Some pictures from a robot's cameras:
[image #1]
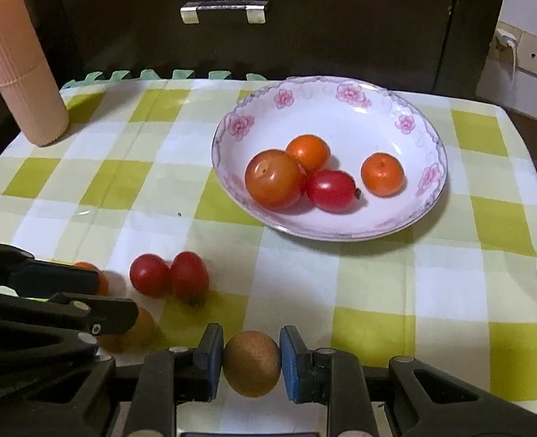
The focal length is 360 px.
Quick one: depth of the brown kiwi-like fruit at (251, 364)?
It's 0.126 metres away.
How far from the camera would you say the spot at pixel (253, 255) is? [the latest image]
Looks like 0.249 metres.
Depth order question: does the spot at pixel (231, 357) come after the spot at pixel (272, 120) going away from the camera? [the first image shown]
No
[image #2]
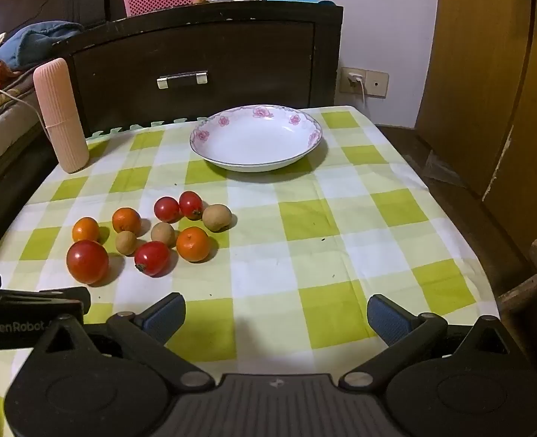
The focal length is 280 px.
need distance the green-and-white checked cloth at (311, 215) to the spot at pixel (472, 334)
Estimated: 0.239 metres.
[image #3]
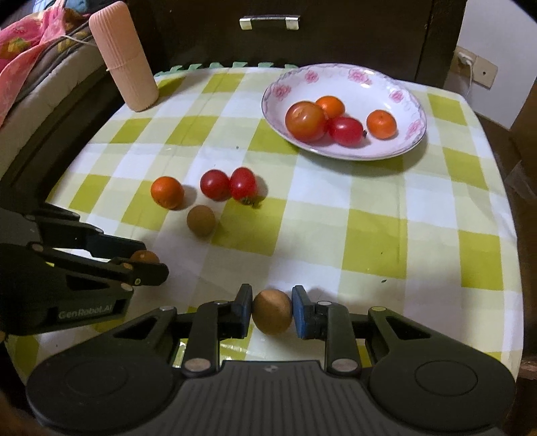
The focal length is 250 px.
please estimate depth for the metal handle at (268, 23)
It's roughly 0.267 metres from the lens.
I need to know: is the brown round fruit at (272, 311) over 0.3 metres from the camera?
No
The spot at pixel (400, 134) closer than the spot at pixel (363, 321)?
No
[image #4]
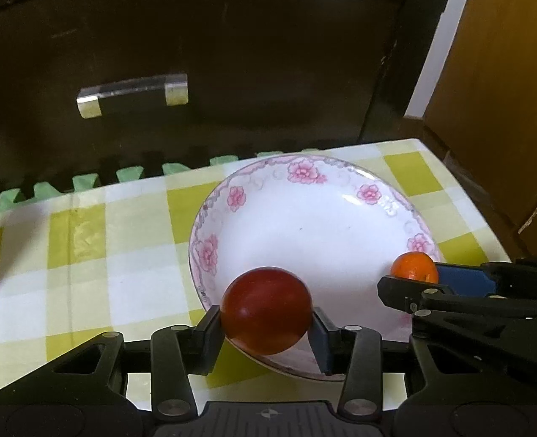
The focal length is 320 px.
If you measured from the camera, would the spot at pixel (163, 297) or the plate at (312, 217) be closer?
The spot at pixel (163, 297), it seems.
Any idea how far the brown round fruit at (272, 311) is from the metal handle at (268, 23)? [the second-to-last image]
Approximately 0.370 metres.
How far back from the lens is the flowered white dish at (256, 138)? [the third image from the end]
It's about 0.410 metres away.
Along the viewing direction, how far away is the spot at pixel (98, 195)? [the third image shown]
Somewhere near 0.254 metres.
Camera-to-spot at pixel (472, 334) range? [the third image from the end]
0.064 metres.
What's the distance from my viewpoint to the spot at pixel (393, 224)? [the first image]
Roughly 0.226 metres.
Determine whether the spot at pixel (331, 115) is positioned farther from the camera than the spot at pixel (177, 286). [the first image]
Yes
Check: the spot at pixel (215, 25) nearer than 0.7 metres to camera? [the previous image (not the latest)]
Yes
